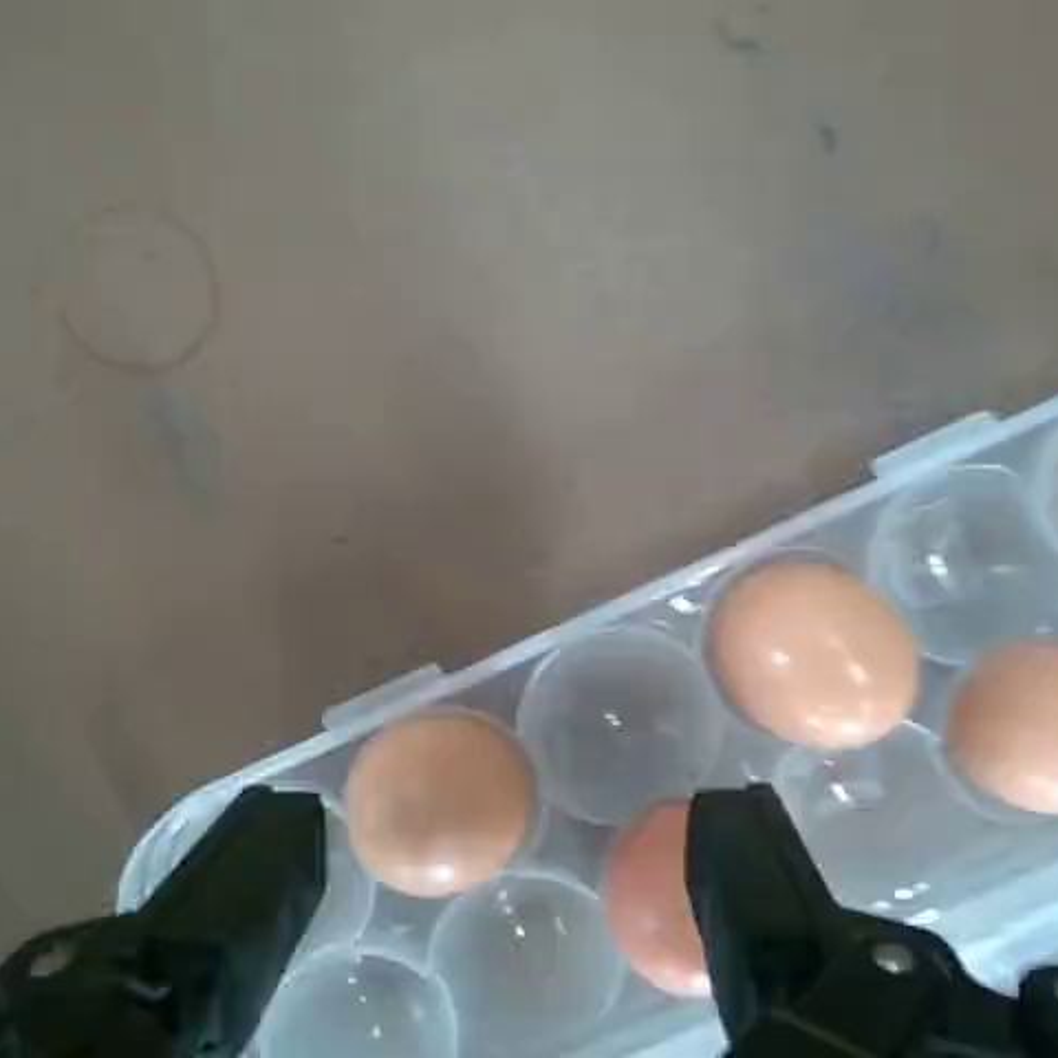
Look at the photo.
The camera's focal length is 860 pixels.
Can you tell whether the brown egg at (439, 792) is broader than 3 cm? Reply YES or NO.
YES
